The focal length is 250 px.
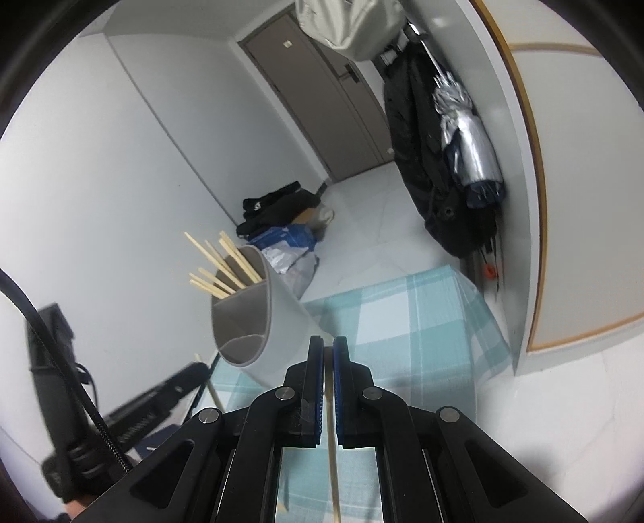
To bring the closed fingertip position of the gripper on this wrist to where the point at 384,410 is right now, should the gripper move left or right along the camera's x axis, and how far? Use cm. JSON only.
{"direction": "right", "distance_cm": 1.7}

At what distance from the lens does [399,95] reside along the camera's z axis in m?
0.327

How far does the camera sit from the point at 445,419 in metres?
0.064

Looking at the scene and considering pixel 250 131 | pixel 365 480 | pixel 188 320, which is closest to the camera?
pixel 365 480

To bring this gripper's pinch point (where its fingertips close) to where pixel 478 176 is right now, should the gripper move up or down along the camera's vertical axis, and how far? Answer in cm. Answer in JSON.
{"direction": "up", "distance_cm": 19.0}

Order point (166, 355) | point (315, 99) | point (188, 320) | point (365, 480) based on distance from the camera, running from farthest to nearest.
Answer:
point (315, 99)
point (188, 320)
point (166, 355)
point (365, 480)

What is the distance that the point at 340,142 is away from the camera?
230.5cm

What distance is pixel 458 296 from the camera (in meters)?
0.287

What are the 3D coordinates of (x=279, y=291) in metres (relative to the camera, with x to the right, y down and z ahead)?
(-0.050, 0.013, 0.251)

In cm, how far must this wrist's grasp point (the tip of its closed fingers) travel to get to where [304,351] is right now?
14.4

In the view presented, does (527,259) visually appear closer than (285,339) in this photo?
No

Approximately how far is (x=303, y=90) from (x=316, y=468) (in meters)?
2.745

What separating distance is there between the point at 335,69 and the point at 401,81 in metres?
2.178

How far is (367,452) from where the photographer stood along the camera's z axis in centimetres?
20.2

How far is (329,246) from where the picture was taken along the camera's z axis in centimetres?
156.2

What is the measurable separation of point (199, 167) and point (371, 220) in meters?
1.155

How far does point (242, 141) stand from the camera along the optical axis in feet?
5.383

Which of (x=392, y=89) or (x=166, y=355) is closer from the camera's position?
(x=392, y=89)

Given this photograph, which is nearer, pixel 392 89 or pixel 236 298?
pixel 236 298

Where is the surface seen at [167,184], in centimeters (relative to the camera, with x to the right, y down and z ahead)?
(-88.4, -51.8, 107.4)

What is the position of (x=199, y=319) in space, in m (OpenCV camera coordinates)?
(-0.667, 0.208, 1.144)

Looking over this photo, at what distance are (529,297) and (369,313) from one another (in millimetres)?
280

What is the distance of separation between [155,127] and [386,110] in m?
1.431

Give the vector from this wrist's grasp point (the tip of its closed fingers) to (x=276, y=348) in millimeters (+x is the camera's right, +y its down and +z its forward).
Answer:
(-54, 32, 108)

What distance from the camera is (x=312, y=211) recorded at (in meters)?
1.558

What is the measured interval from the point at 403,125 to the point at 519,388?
663 mm

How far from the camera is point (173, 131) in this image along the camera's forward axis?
43.79 inches
